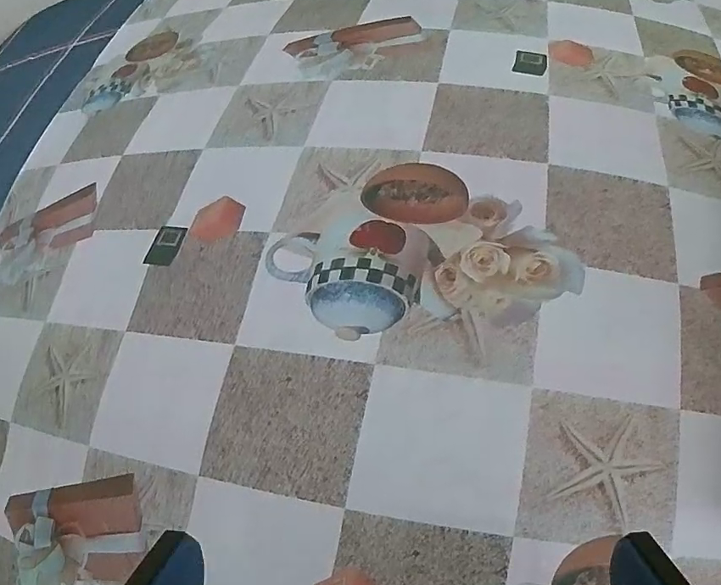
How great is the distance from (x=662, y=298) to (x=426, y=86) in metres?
0.182

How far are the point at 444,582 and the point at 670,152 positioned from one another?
9.89 inches

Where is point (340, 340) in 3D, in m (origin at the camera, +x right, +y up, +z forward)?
(-0.009, -0.021, 0.225)

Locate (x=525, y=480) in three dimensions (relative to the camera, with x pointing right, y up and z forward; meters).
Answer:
(0.063, -0.070, 0.182)

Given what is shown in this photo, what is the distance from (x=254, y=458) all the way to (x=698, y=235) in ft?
0.773

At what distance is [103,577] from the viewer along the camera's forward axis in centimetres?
18.9

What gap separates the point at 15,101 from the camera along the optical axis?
420mm

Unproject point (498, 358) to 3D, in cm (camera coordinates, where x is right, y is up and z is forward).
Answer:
(5.7, -2.6, 20.9)

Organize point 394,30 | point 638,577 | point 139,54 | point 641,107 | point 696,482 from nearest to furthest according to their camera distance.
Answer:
1. point 638,577
2. point 696,482
3. point 641,107
4. point 394,30
5. point 139,54

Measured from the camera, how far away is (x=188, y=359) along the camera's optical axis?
0.768ft

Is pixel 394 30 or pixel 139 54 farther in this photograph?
pixel 139 54

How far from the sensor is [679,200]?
0.233 m

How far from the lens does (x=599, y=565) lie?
0.161 m

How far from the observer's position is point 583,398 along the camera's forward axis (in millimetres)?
194

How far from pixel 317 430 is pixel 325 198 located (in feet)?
0.393

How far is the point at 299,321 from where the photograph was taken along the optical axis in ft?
0.765

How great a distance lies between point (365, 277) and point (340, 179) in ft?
0.211

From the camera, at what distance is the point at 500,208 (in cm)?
24.6

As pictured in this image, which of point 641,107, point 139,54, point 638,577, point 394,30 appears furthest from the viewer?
point 139,54

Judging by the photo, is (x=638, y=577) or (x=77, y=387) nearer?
(x=638, y=577)

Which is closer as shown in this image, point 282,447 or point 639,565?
point 639,565

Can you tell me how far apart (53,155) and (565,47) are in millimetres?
372

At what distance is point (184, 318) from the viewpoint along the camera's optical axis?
246mm
